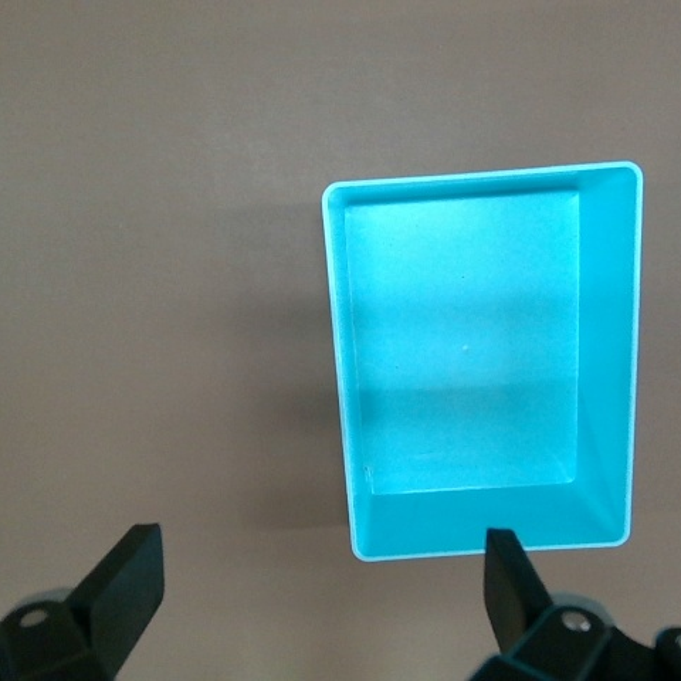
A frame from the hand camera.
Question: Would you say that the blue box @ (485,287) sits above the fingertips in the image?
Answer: yes

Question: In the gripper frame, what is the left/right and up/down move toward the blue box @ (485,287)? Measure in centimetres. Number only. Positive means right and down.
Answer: 13.0, -7.0

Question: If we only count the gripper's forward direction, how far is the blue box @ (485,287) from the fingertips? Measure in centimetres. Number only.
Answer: 37.3

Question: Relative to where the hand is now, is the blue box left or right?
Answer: right

